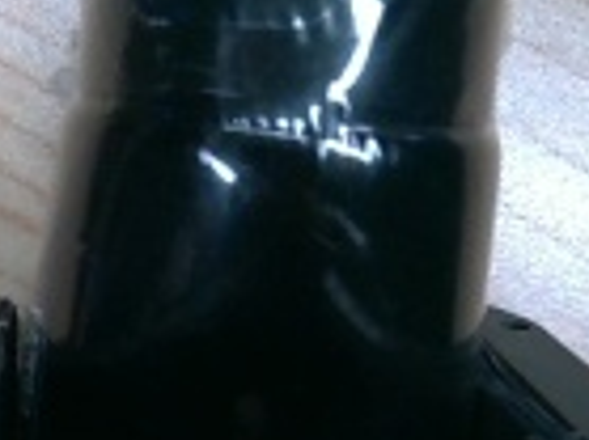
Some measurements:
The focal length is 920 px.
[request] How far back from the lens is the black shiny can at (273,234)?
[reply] 7.1 cm
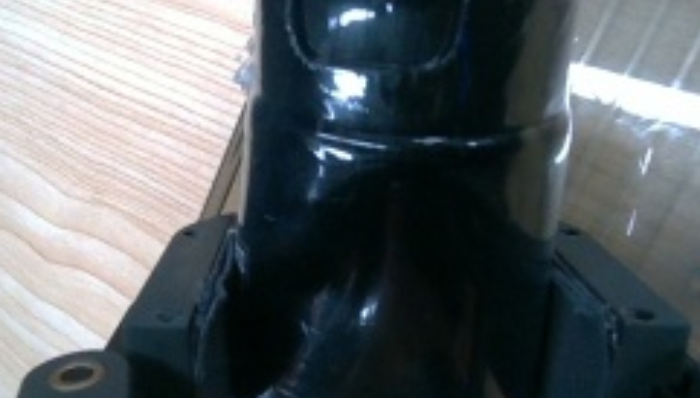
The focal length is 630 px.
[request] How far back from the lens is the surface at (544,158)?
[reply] 7.6 cm
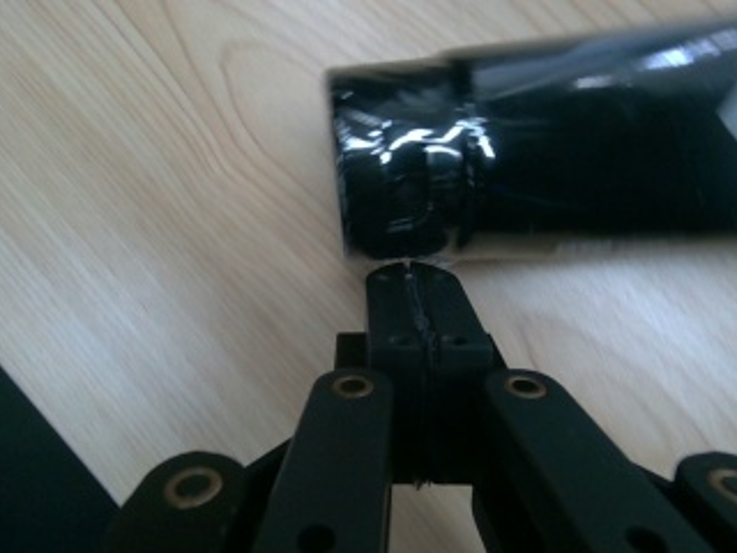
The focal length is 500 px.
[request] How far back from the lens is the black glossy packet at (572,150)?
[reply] 9.7 cm
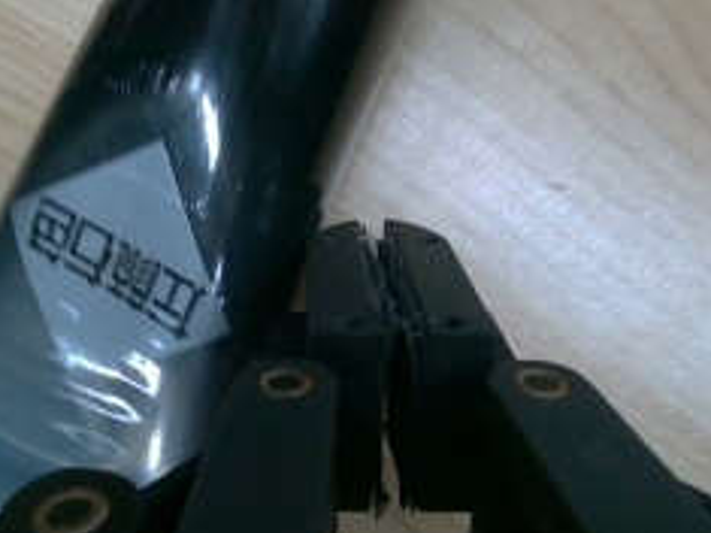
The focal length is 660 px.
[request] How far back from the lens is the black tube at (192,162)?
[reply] 8.1 cm
